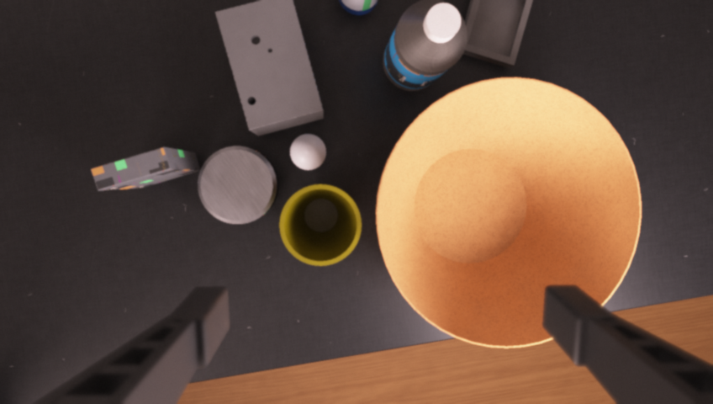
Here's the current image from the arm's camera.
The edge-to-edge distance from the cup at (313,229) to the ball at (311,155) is 2.6 cm.
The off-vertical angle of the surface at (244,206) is 90 degrees.
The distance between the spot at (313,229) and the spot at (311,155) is 9.2 cm.
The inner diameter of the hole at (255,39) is 0.9 cm.
